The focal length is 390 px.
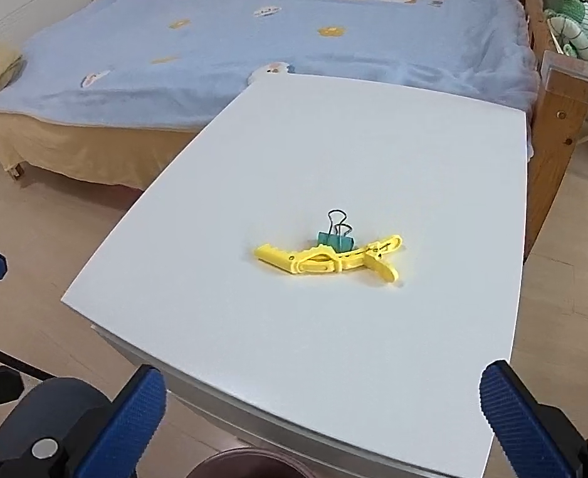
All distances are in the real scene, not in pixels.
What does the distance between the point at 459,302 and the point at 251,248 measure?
0.518 feet

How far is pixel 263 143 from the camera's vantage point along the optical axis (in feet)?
1.26

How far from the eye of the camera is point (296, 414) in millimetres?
209

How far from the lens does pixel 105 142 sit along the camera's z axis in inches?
32.47

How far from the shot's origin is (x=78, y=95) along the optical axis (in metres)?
0.80

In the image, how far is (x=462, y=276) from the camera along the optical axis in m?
0.25

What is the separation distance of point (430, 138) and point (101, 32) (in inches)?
51.18

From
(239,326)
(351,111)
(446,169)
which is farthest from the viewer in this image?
(351,111)

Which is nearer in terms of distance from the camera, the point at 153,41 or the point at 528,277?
the point at 528,277

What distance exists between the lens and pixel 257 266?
0.28m

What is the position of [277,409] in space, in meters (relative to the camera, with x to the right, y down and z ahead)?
(-0.011, 0.100, 0.213)

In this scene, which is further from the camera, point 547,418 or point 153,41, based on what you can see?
point 153,41

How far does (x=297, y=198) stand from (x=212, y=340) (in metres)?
0.14

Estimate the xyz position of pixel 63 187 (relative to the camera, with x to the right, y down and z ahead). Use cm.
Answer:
(-89.8, -21.0, 129.7)

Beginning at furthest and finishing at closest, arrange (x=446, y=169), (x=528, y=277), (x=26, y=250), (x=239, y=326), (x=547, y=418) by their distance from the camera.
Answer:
(x=26, y=250), (x=528, y=277), (x=446, y=169), (x=239, y=326), (x=547, y=418)

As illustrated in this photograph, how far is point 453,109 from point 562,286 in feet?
2.01

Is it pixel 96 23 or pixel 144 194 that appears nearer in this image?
pixel 144 194

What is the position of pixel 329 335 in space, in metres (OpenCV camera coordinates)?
(0.022, 0.061, 0.240)

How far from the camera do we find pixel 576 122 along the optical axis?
35.3 cm

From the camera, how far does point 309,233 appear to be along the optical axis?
29.7 centimetres

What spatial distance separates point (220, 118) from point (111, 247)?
20.3 cm

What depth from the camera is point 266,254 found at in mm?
279

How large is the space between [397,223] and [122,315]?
0.739 ft
